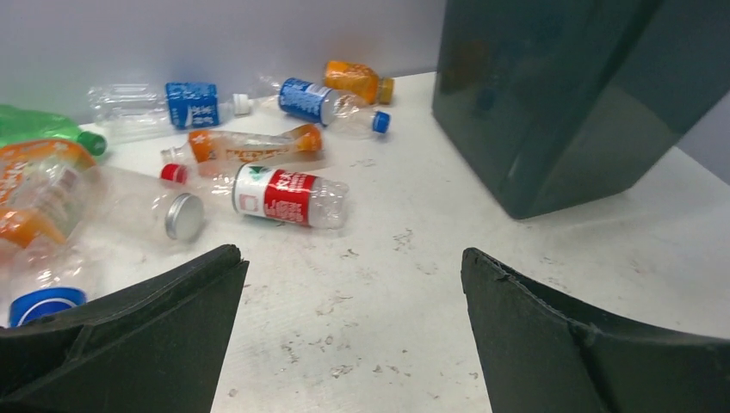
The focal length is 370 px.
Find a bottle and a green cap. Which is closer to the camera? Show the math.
Bottle: pixel (259, 191), depth ≈ 42.4 cm
Green cap: pixel (89, 139), depth ≈ 49.1 cm
Depths: 42.4 < 49.1
Closer: bottle
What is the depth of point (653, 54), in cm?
30.2
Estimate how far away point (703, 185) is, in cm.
55.2
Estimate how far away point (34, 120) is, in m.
0.487
